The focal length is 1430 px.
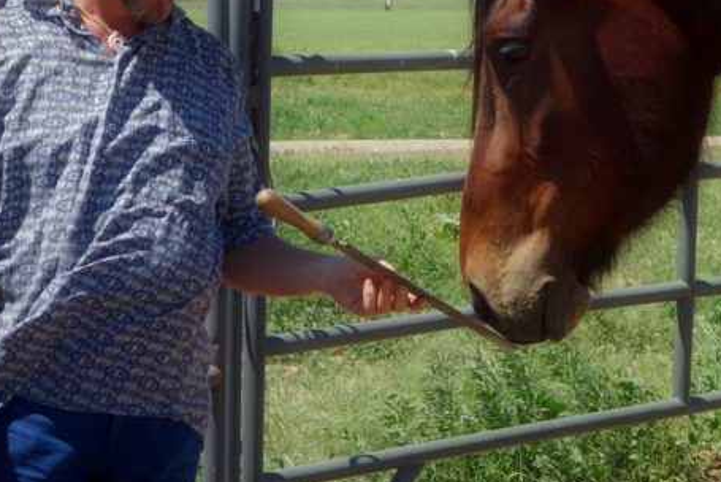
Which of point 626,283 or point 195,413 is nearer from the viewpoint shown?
point 195,413

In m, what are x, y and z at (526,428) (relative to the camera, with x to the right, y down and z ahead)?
(0.47, 0.54, 4.05)

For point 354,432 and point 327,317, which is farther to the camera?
point 327,317

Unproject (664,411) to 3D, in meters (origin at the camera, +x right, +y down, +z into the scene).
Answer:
(0.92, 0.52, 4.28)

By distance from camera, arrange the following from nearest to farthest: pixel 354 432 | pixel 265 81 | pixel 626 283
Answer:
pixel 265 81, pixel 354 432, pixel 626 283

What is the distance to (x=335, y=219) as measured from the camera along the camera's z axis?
28.0ft

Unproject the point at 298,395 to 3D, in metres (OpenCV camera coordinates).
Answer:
(-0.22, 0.57, 5.40)

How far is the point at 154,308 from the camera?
2171mm

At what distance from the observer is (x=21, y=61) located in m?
2.13

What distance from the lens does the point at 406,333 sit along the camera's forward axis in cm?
379

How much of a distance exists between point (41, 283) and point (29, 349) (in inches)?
3.9

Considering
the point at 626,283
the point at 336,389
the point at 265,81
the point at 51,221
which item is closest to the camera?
the point at 51,221

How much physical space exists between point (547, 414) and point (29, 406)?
248 cm

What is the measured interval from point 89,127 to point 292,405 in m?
3.14

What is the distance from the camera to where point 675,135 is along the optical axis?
232 centimetres

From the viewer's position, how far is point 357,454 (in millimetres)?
4025

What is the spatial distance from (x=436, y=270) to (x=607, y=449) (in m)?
2.31

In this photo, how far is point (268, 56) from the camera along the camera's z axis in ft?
11.3

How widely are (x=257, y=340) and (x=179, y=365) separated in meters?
1.37

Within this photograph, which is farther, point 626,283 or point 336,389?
point 626,283

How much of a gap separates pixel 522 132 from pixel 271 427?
275 cm

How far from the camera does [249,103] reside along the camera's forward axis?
347 cm

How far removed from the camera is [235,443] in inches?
144
